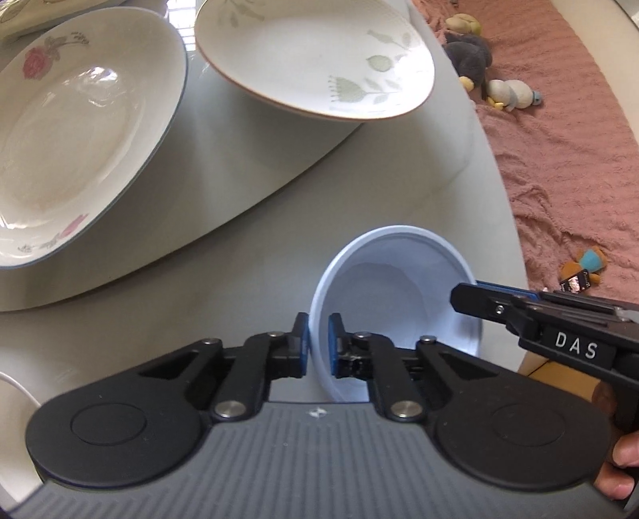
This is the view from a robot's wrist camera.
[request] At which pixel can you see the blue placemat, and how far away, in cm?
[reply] I'd need a view that shows the blue placemat, and this one doesn't.
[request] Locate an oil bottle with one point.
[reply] I'd need a view that shows the oil bottle, and this one doesn't.
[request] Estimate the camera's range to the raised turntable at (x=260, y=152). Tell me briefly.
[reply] 18.6 cm, roughly.
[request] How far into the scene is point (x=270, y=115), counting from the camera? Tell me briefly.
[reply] 19.2 cm.
